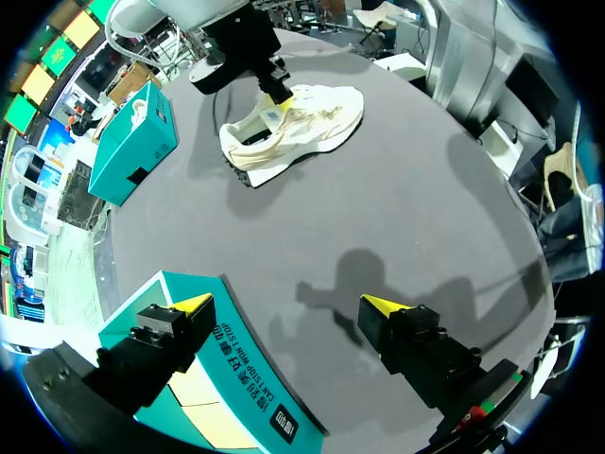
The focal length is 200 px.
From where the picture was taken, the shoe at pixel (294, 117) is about 271 mm away.
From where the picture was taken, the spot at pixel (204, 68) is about 167 mm away.
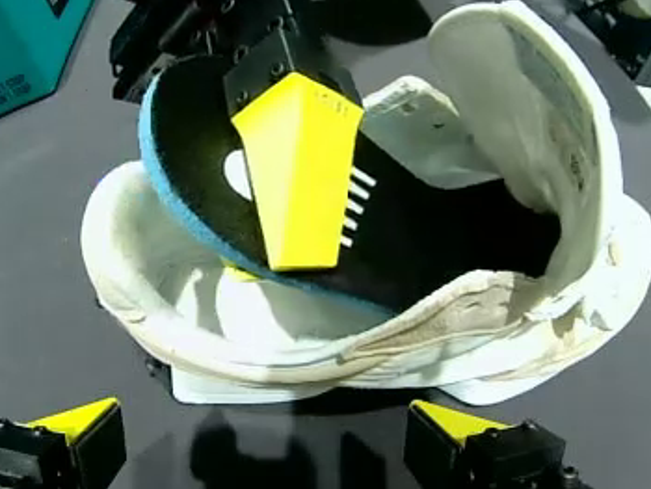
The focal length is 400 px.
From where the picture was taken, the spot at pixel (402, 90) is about 120 mm away.
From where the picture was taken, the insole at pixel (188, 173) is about 75 mm away.
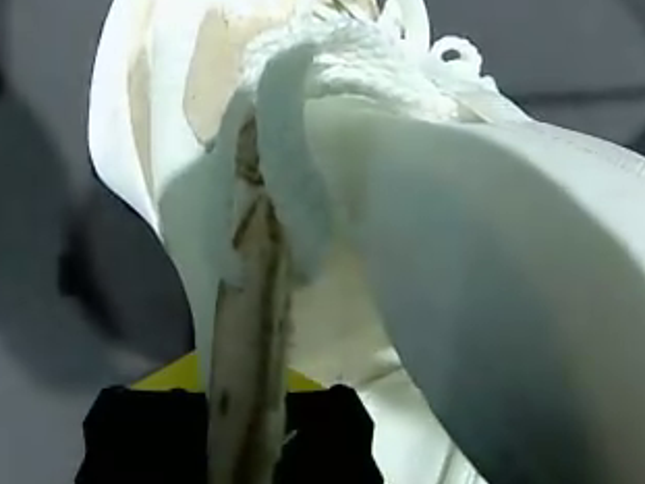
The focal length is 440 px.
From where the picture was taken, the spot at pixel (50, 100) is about 164 mm away.
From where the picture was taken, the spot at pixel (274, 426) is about 76 mm away.
